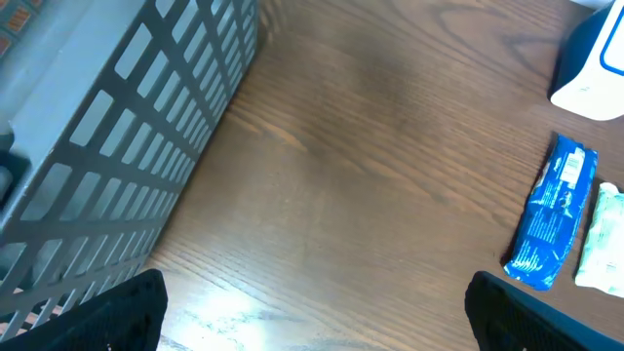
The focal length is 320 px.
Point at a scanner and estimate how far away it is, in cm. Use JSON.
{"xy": [595, 58], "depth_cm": 36.2}
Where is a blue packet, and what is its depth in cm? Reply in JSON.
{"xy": [552, 212], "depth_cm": 37.5}
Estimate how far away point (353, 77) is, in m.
0.401
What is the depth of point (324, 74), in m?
0.398
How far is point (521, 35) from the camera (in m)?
0.438
